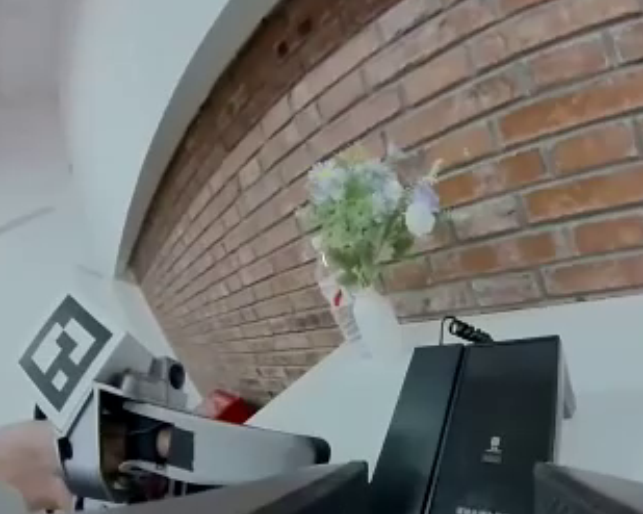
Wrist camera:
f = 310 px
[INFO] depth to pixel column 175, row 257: 154.9 cm
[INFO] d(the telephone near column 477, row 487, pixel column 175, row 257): 162.0 cm
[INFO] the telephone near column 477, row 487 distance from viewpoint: 12.6 cm
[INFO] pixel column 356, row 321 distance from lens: 50.5 cm
